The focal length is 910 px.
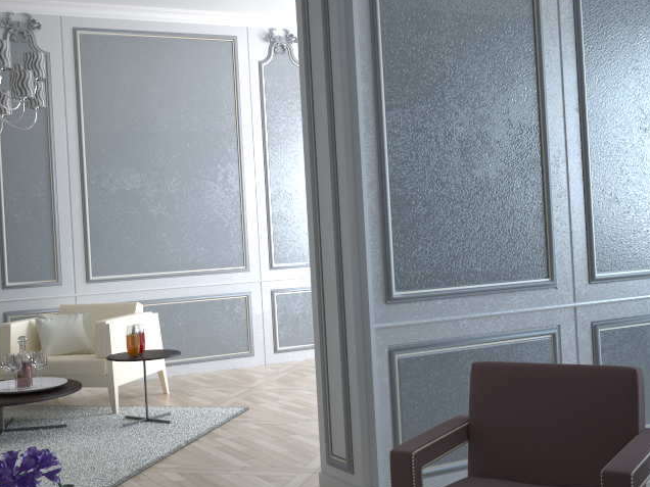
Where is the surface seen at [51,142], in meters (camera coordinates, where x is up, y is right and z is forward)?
(0.71, -1.93, 6.29)

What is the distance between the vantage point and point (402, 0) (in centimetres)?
338

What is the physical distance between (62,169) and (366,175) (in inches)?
144

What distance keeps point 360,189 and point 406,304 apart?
463 mm

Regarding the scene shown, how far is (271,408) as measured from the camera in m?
5.29

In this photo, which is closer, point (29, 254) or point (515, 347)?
point (515, 347)

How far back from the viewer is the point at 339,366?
3379 mm

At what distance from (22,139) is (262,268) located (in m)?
2.07

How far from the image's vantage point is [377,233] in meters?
3.31

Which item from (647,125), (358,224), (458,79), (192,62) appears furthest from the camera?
(192,62)

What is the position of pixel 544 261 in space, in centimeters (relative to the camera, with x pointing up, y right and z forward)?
(-7, 88, 370)

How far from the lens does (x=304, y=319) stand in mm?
7289

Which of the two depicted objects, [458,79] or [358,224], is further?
[458,79]

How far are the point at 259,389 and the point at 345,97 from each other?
313cm

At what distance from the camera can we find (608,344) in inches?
152

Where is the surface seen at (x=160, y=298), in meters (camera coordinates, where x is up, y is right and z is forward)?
(-0.41, -1.22, 6.69)

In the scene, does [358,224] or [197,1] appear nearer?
[358,224]

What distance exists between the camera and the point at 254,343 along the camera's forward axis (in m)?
7.07

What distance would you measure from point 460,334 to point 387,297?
0.36 m

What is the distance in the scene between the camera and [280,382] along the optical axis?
623cm

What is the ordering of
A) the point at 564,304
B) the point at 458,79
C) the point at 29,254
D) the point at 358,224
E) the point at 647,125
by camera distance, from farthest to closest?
the point at 29,254 → the point at 647,125 → the point at 564,304 → the point at 458,79 → the point at 358,224

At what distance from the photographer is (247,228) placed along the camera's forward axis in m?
7.06

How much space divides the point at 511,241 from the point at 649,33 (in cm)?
120
